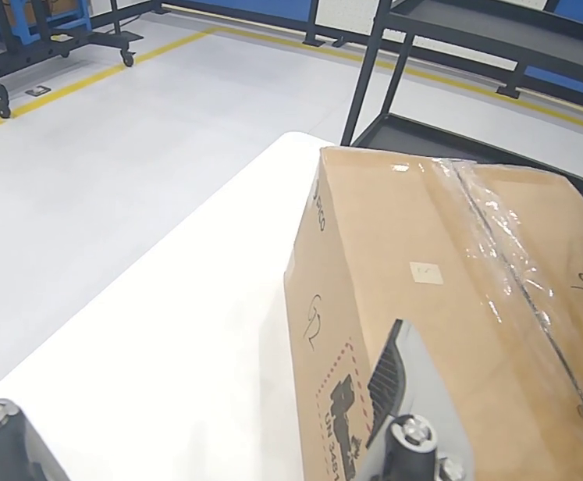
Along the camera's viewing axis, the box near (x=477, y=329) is 23.2 cm out.
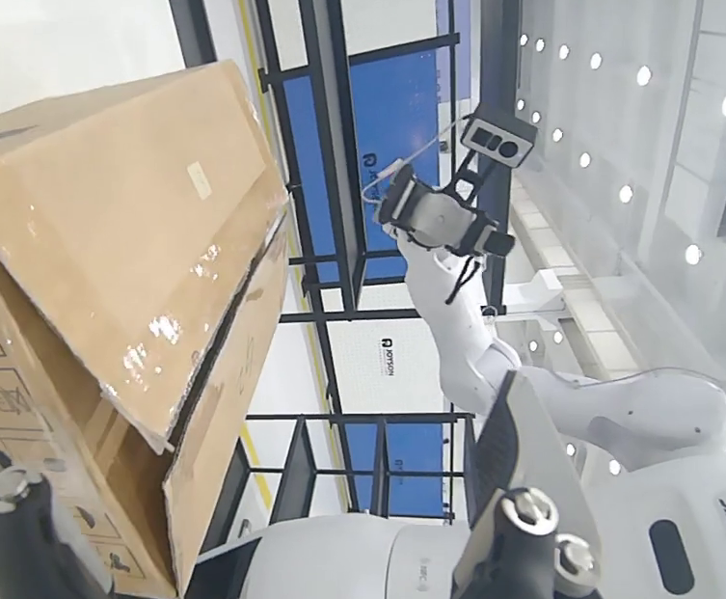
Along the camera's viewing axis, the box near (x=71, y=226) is 15.8 cm out.
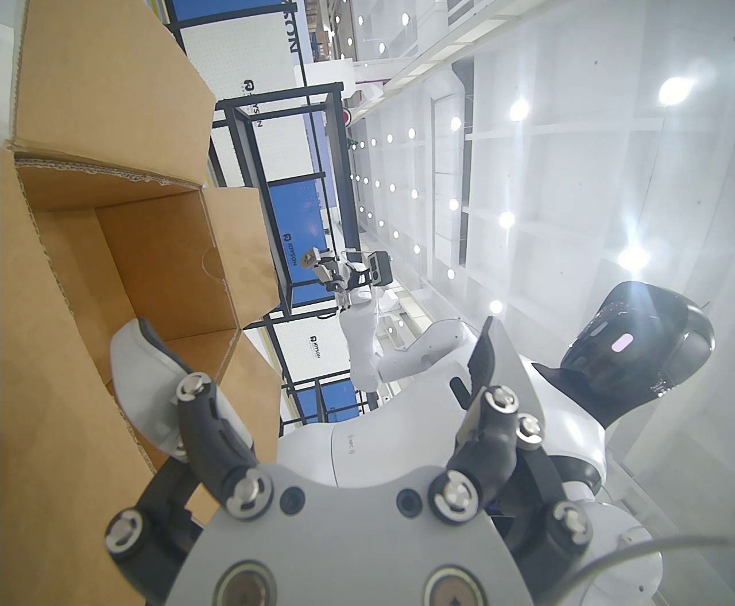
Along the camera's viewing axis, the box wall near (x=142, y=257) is 41.3 cm out.
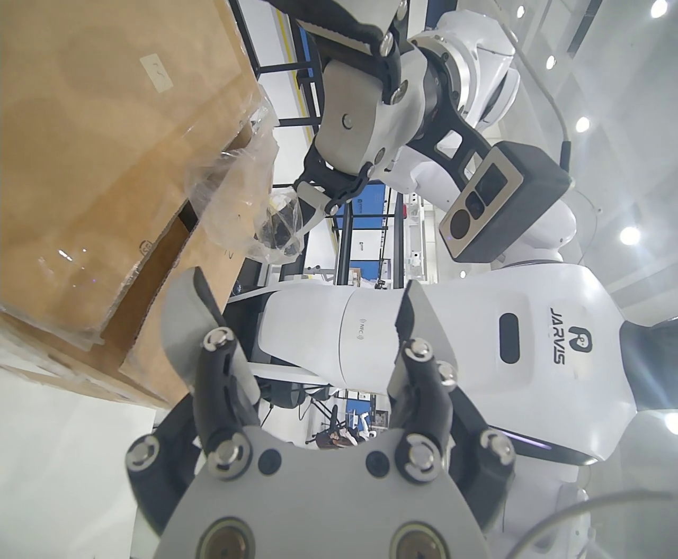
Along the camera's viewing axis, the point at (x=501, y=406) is 32.8 cm out.
